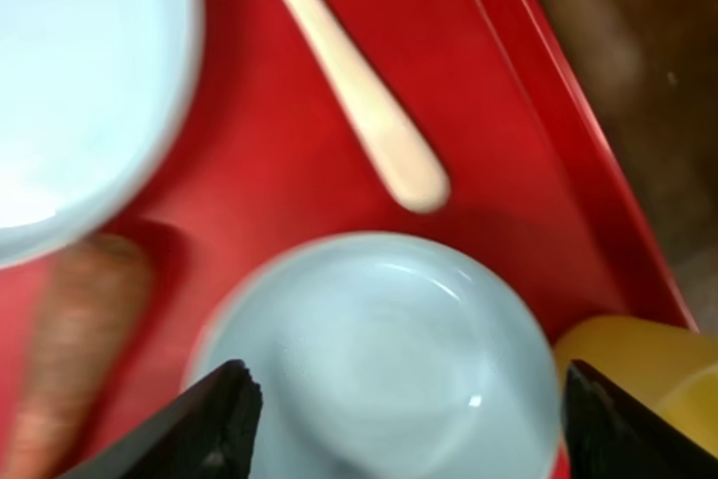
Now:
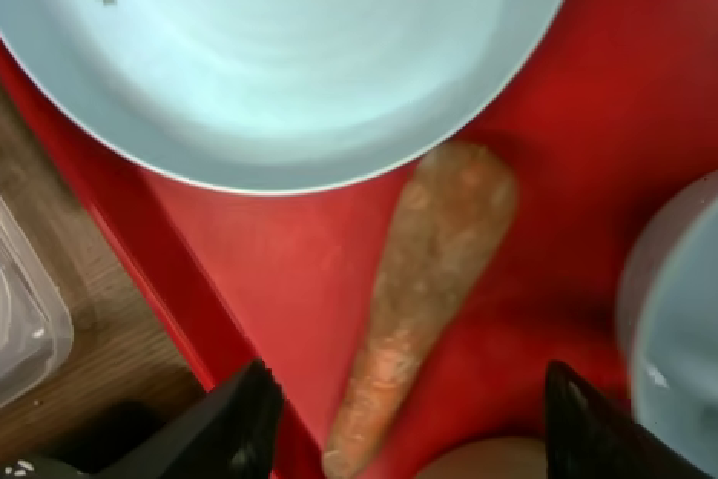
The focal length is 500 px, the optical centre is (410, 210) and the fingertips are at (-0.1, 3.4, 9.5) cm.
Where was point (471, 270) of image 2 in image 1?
[100, 341]
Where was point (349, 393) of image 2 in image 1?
[0, 462]
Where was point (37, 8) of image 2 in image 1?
out of view
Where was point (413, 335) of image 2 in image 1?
[48, 400]
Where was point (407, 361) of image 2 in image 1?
[52, 423]
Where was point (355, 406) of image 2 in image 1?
[5, 469]
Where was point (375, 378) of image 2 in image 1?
[21, 443]
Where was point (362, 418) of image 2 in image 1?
out of view
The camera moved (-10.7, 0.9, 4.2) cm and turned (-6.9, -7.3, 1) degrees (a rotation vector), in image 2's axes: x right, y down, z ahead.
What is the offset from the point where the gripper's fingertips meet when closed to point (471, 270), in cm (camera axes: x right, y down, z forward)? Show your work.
Match in image 1: (100, 341)
Lens distortion: small
Corrected for the turn = (100, 341) rotated by (6.9, 7.3, -1) degrees = (190, 276)
Disparity in x = 190 − 471 = -281 px
Pixels from centre = 190 − 410 = -220 px
Depth = (focal length × move right − pixels from centre × move ahead) / disparity = (500 × (-10.7) − (-220) × 4.2) / (-281) = (-5350 − (-924)) / (-281) = -4426 / (-281) = 15.8 cm
Right of the camera = (x − centre x) × depth / focal length = (471 − 410) × 15.8 / 500 = 1.9 cm
Down from the camera = (y − centre y) × depth / focal length = (270 − 210) × 15.8 / 500 = 1.9 cm
Offset = (right, down, depth) − fingertips = (1.9, 1.9, 15.8) − (-0.1, 3.4, 9.5) = (2.0, -1.5, 6.3) cm
Would the fingertips close on that exact spot? no
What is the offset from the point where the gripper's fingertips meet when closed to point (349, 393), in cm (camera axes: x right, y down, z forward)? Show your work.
Match in image 1: (0, 462)
Lens distortion: small
Corrected for the turn = (0, 462) rotated by (6.9, 7.3, -1) degrees = (116, 379)
Disparity in x = 116 − 349 = -233 px
Pixels from centre = 116 − 410 = -294 px
Depth = (focal length × move right − pixels from centre × move ahead) / disparity = (500 × (-10.7) − (-294) × 4.2) / (-233) = (-5350 − (-1234.8)) / (-233) = -4115.2 / (-233) = 17.7 cm
Right of the camera = (x − centre x) × depth / focal length = (349 − 410) × 17.7 / 500 = -2.2 cm
Down from the camera = (y − centre y) × depth / focal length = (393 − 210) × 17.7 / 500 = 6.5 cm
Offset = (right, down, depth) − fingertips = (-2.2, 6.5, 17.7) − (-0.1, 3.4, 9.5) = (-2.1, 3.1, 8.2) cm
Would the fingertips close on that exact spot? no
